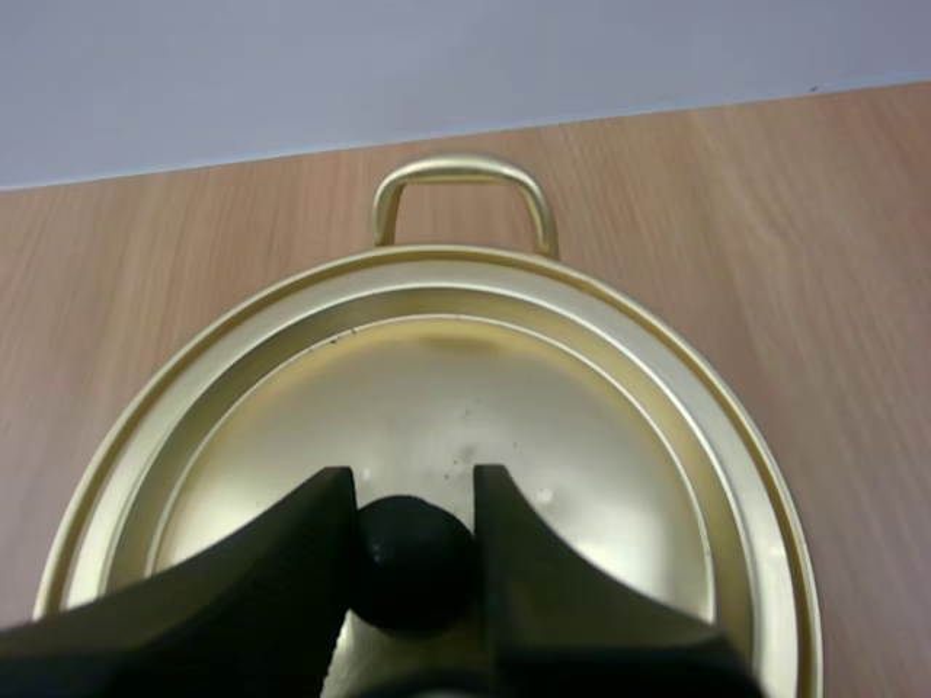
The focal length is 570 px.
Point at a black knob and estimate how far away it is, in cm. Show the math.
Position in the image: (415, 559)
Endpoints: (408, 632), (420, 499)
Apparent span = √((420 − 408)² + (632 − 499)²) = 134 px
Actual span ≈ 2.5 cm
Depth = focal length × actual span ÷ apparent span = 570 × 2.5 ÷ 134 = 10.6 cm
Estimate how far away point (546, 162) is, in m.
0.261
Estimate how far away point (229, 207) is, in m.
0.268
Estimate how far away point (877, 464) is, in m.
0.193
